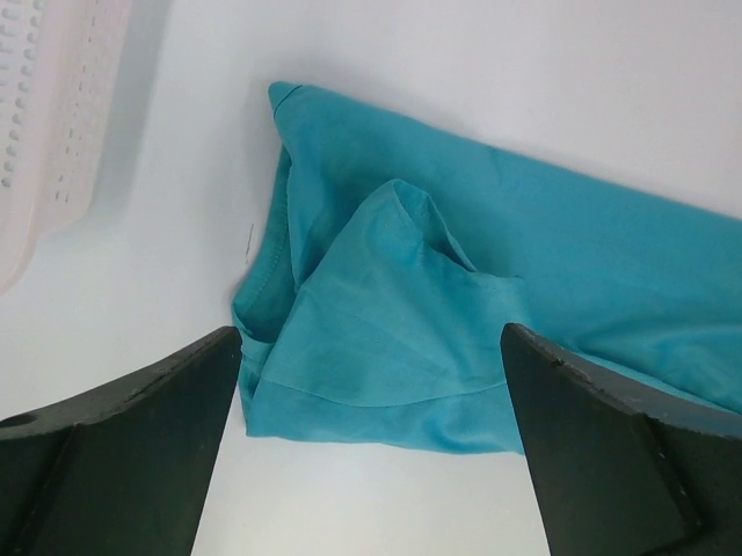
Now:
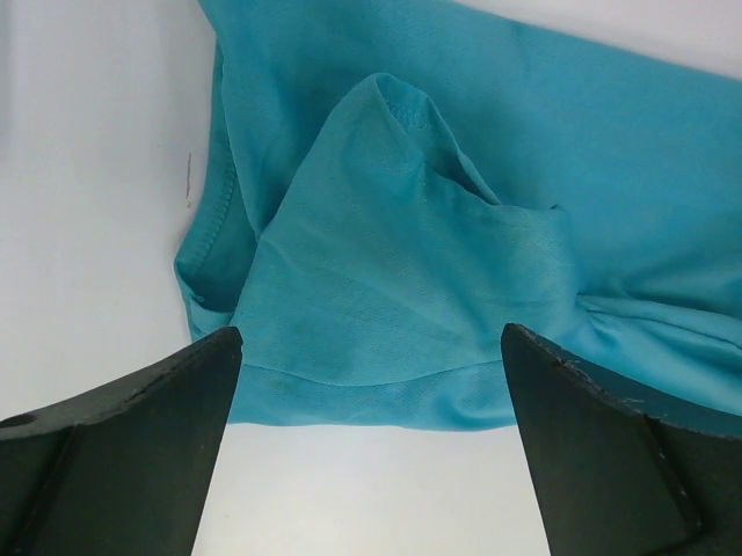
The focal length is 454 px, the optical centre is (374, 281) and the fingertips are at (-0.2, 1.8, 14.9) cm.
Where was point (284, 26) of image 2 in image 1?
[332, 142]
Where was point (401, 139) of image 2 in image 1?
[408, 223]
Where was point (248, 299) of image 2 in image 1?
[287, 333]
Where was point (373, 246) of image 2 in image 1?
[384, 297]
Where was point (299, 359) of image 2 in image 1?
[322, 382]
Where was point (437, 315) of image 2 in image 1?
[429, 353]
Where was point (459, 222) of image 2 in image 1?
[447, 284]
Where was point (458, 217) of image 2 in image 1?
[446, 280]
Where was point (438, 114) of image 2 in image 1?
[434, 207]
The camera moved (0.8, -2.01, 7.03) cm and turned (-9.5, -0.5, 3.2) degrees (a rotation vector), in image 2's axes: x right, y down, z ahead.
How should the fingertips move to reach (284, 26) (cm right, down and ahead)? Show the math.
Match in image 1: (332, 142)
Lens distortion: small
Without the rotation = (332, 142) rotated by (9.5, 0.5, -3.2) degrees = (323, 57)
Parallax in x = 323 - 284 = 39 px
Pixels from centre = 323 - 374 = -51 px
Depth = (focal length · move right - pixels from centre · move ahead) / parallax = (454 · 0.8 - (-51) · 7.03) / 39 = (363.2 - (-358.53)) / 39 = 721.73 / 39 = 18.5 cm
Right of the camera = (x - centre x) · depth / focal length = (284 - 374) · 18.5 / 454 = -3.7 cm
Down from the camera = (y - centre y) · depth / focal length = (26 - 281) · 18.5 / 454 = -10.4 cm
Offset = (right, down, depth) - fingertips = (-3.7, -10.4, 18.5) - (-0.2, 1.8, 14.9) = (-3.5, -12.2, 3.6) cm
Between the fingers? no
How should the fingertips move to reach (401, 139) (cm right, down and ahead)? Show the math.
Match in image 1: (408, 223)
Lens distortion: small
Without the rotation = (408, 223) rotated by (9.5, 0.5, -3.2) degrees = (408, 142)
Parallax in x = 408 - 401 = 7 px, too small to triangulate
Depth by eye ≈ 18.4 cm
Right of the camera = (x - centre x) · depth / focal length = (401 - 374) · 18.4 / 454 = 1.1 cm
Down from the camera = (y - centre y) · depth / focal length = (139 - 281) · 18.4 / 454 = -5.8 cm
Offset = (right, down, depth) - fingertips = (1.1, -5.8, 18.4) - (-0.2, 1.8, 14.9) = (1.3, -7.6, 3.5) cm
Between the fingers? no
